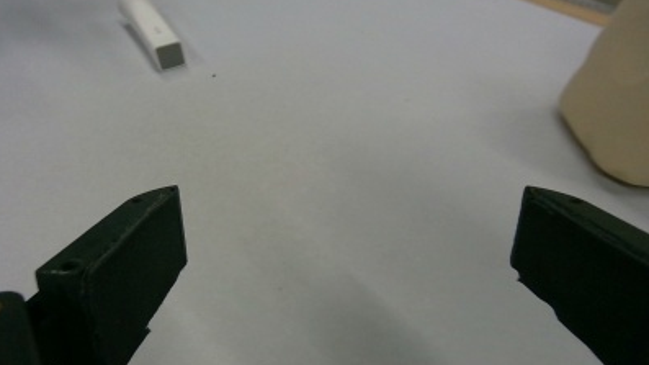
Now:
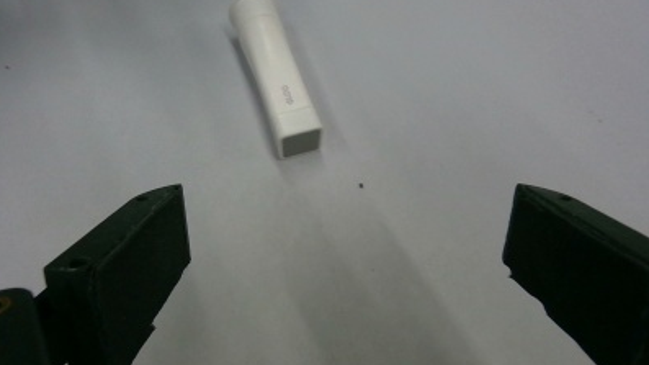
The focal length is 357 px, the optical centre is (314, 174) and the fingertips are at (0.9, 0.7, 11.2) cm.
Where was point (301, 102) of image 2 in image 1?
[166, 31]
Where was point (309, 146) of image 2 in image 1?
[178, 61]
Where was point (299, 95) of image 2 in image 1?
[165, 29]
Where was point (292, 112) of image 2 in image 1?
[161, 37]
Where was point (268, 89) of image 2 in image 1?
[145, 30]
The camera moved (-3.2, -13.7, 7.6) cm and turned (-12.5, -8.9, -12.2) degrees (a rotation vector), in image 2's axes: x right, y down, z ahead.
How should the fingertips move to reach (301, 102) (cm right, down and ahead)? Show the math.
Match in image 1: (166, 31)
Lens distortion: small
With the camera's turn undone = (166, 31) rotated by (12.5, 8.9, 12.2) degrees = (257, -86)
Disparity in y = -86 − 102 = -188 px
Pixels from centre = -86 − 174 = -260 px
Depth = (focal length × move down − pixels from centre × move ahead) ÷ disparity = (357 × (-13.7) − (-260) × 7.6) ÷ (-188) = (-4890.9 − (-1976)) ÷ (-188) = -2914.9 ÷ (-188) = 15.5 cm
Right of the camera = (x − centre x) × depth ÷ focal length = (301 − 314) × 15.5 ÷ 357 = -0.6 cm
Down from the camera = (y − centre y) × depth ÷ focal length = (102 − 174) × 15.5 ÷ 357 = -3.1 cm
Offset = (right, down, depth) − fingertips = (-0.6, -3.1, 15.5) − (0.9, 0.7, 11.2) = (-1.5, -3.8, 4.3) cm
If I closed now, would that point be between the fingertips? no
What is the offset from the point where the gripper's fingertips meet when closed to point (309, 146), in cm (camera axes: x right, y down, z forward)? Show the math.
Match in image 1: (178, 61)
Lens distortion: small
With the camera's turn undone = (178, 61) rotated by (12.5, 8.9, 12.2) degrees = (264, -48)
Disparity in y = -48 − 146 = -194 px
Pixels from centre = -48 − 174 = -222 px
Depth = (focal length × move down − pixels from centre × move ahead) ÷ disparity = (357 × (-13.7) − (-222) × 7.6) ÷ (-194) = (-4890.9 − (-1687.2)) ÷ (-194) = -3203.7 ÷ (-194) = 16.5 cm
Right of the camera = (x − centre x) × depth ÷ focal length = (309 − 314) × 16.5 ÷ 357 = -0.2 cm
Down from the camera = (y − centre y) × depth ÷ focal length = (146 − 174) × 16.5 ÷ 357 = -1.3 cm
Offset = (right, down, depth) − fingertips = (-0.2, -1.3, 16.5) − (0.9, 0.7, 11.2) = (-1.1, -2.0, 5.3) cm
If I closed now, would that point be between the fingertips? no
